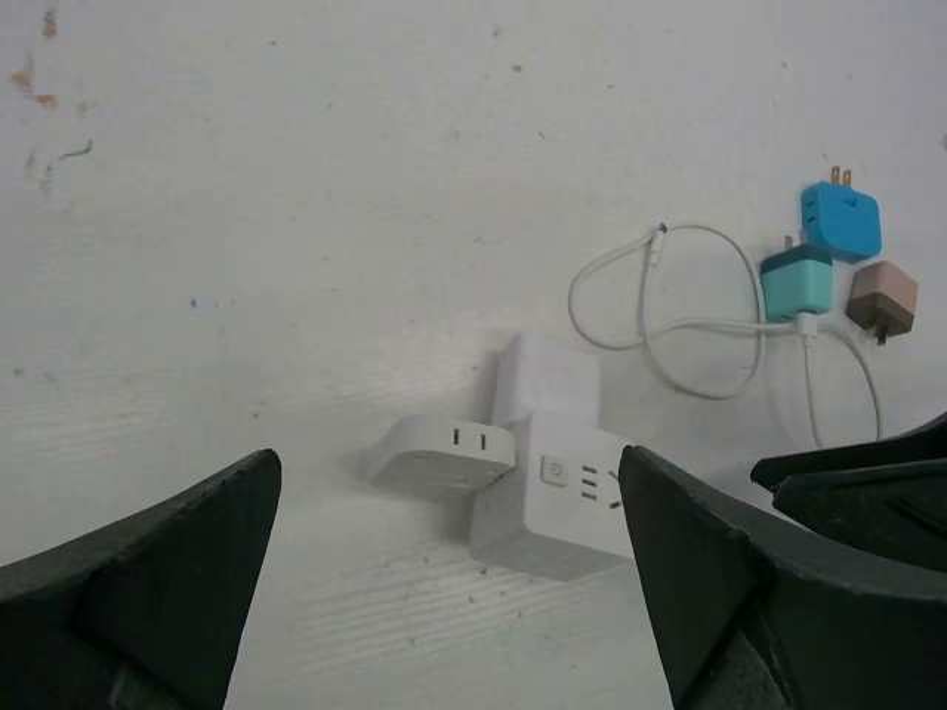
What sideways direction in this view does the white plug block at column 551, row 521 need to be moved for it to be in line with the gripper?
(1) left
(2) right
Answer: (1) left
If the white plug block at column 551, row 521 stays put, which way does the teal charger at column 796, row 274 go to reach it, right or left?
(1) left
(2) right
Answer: (1) left
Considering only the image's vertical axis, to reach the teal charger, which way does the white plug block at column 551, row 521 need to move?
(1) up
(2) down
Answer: (1) up
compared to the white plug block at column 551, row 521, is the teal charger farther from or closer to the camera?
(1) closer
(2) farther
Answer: (2) farther
